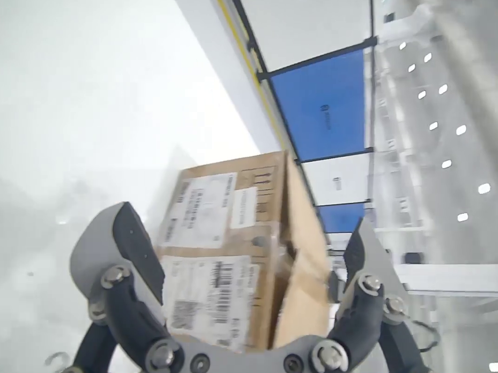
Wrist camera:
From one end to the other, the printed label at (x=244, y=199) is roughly 1.8 inches.
